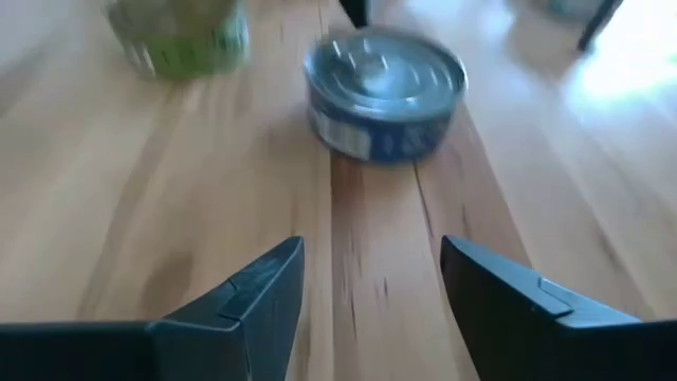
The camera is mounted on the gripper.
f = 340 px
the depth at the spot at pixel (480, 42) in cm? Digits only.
27.3
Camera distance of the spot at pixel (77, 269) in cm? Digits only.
13.6
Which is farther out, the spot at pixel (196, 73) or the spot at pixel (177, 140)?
spot at pixel (196, 73)
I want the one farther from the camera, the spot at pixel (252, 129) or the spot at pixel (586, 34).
spot at pixel (586, 34)
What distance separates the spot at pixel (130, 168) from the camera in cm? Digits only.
17.0
